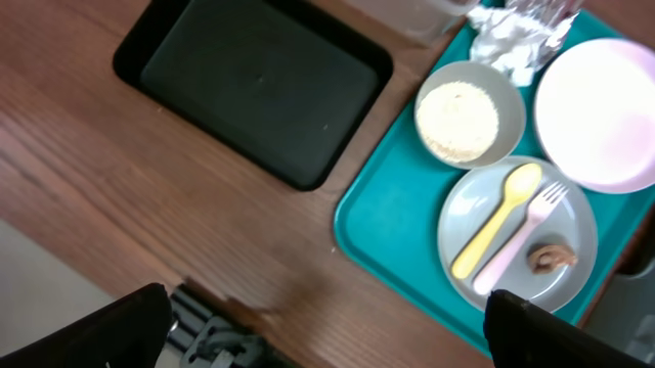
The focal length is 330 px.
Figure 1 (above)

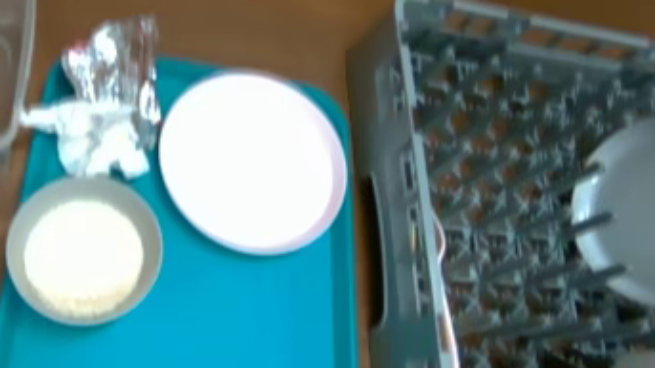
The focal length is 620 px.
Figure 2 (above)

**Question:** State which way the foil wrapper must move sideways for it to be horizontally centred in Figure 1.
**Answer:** Left.

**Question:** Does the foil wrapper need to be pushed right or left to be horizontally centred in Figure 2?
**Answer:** Right.

